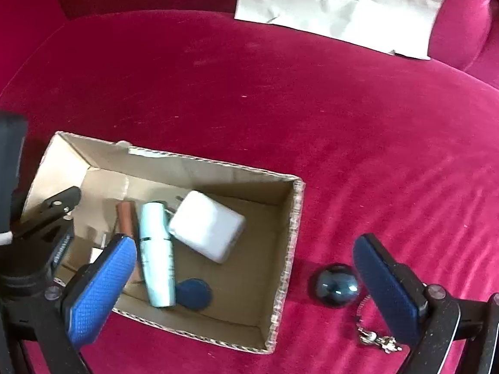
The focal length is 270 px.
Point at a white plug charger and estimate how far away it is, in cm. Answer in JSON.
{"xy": [208, 227], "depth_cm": 19.9}
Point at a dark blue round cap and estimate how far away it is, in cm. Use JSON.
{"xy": [194, 294], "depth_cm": 19.3}
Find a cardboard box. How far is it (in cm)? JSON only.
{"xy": [290, 240], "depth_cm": 15.9}
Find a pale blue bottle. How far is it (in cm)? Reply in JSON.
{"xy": [159, 265], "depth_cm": 19.1}
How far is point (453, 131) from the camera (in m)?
0.28
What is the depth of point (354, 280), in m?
0.18
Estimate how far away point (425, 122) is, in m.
0.28
